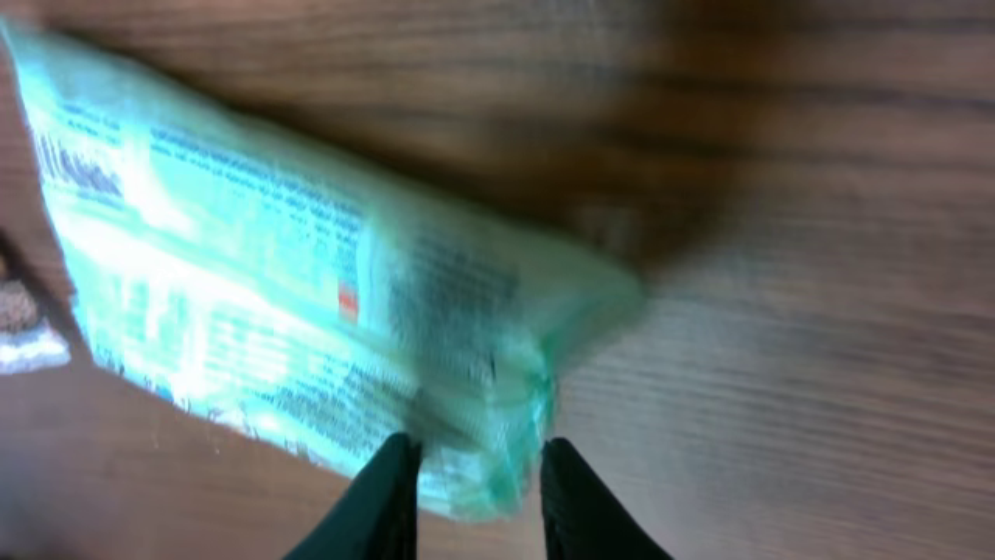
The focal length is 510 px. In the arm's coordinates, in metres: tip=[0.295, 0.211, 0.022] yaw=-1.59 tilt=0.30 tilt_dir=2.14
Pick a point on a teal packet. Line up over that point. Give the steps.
Teal packet: pixel (330, 248)
Where the gripper would land: (521, 367)
Offset right in the image ≈ -0.039 m
Offset up in the image ≈ 0.031 m
Image right, in the arm's axes = (cos(yaw), sin(yaw)) = (cos(-1.59), sin(-1.59)) = (-0.019, -1.000)
Image up, in the arm's axes = (-sin(yaw), cos(yaw)) = (1.000, -0.019)
Move = offset right * image right + offset up * image up = -0.039 * (-0.019, -1.000) + 0.031 * (1.000, -0.019) = (0.032, 0.038) m
New position = tip + move = (0.295, 0.211) + (0.032, 0.038) = (0.327, 0.249) m
Length of the move = sqrt(0.032^2 + 0.038^2) = 0.050 m
Lined up to begin with (within 0.02 m)? 0.050 >= 0.02, so no
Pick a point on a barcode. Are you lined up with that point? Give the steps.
Barcode: pixel (70, 165)
Where the gripper would land: (521, 367)
Offset right in the image ≈ -0.097 m
Offset up in the image ≈ 0.042 m
Image right, in the arm's axes = (cos(yaw), sin(yaw)) = (cos(-1.59), sin(-1.59)) = (-0.019, -1.000)
Image up, in the arm's axes = (-sin(yaw), cos(yaw)) = (1.000, -0.019)
Move = offset right * image right + offset up * image up = -0.097 * (-0.019, -1.000) + 0.042 * (1.000, -0.019) = (0.044, 0.096) m
New position = tip + move = (0.295, 0.211) + (0.044, 0.096) = (0.339, 0.307) m
Length of the move = sqrt(0.044^2 + 0.096^2) = 0.106 m
Lined up (within 0.02 m)? 0.106 >= 0.02, so no
